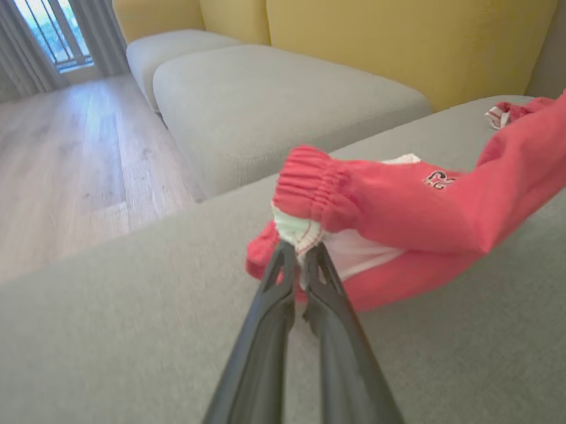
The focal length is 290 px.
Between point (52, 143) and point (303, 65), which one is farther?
point (52, 143)

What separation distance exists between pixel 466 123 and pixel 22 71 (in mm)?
3654

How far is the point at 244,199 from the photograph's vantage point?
1.257 feet

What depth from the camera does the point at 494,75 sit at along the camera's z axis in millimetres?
679

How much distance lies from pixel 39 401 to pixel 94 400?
4.6 cm

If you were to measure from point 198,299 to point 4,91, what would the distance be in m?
3.690

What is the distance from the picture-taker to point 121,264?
31.6 cm

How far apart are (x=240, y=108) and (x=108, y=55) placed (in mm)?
3037

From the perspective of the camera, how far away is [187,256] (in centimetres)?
30.5

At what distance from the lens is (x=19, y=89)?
2.732 m

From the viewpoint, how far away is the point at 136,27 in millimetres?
2235

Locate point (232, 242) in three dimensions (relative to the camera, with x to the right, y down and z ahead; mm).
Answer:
(-54, 33, 309)

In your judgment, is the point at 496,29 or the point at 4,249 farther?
the point at 4,249

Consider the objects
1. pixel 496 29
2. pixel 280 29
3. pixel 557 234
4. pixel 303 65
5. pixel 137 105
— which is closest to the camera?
pixel 557 234

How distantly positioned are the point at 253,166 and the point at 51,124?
211.6cm

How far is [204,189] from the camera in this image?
760 millimetres

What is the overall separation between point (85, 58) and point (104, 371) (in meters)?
3.695

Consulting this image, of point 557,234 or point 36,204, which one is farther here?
point 36,204

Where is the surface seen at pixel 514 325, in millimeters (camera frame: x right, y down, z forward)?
(172, 85, 197)

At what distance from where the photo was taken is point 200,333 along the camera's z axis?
0.229 meters

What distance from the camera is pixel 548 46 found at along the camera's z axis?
0.703 m

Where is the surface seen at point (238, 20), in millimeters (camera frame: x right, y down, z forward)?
(-255, -1100, 1698)

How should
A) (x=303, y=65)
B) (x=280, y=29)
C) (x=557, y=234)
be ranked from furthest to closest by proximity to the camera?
(x=280, y=29)
(x=303, y=65)
(x=557, y=234)
